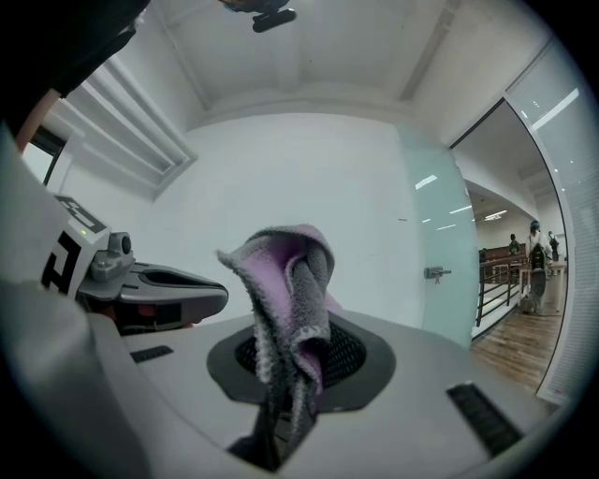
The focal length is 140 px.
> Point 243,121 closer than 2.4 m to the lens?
Yes.
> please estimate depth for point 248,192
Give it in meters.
0.990 m.
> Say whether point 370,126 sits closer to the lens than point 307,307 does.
No.
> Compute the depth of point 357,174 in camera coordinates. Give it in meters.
1.028 m.
